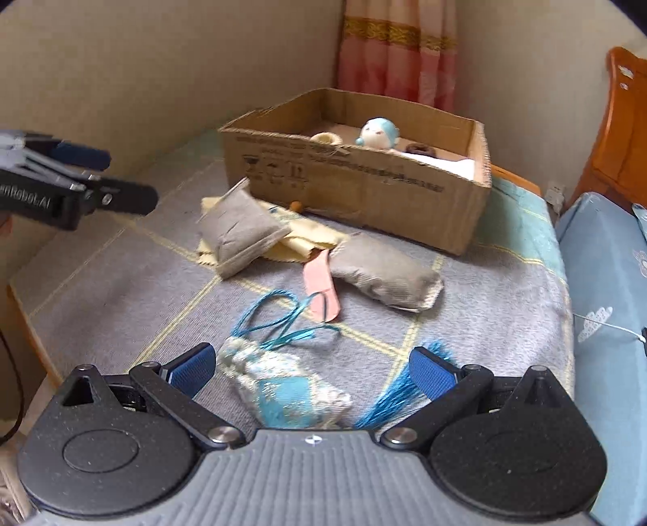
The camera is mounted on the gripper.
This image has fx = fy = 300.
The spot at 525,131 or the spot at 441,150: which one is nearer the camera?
the spot at 441,150
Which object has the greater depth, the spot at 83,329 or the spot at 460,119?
the spot at 460,119
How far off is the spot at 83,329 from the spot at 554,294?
41cm
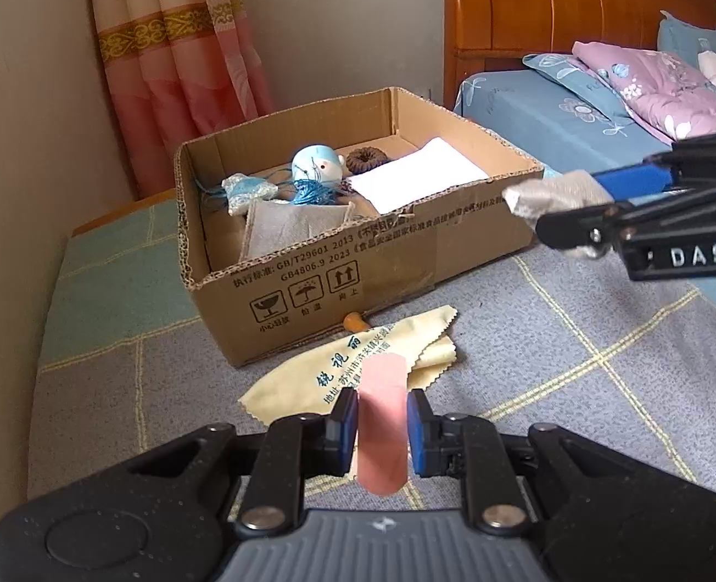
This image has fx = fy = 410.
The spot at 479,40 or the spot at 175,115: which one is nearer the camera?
the spot at 175,115
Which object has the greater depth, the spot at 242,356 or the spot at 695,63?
the spot at 695,63
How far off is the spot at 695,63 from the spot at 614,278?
162cm
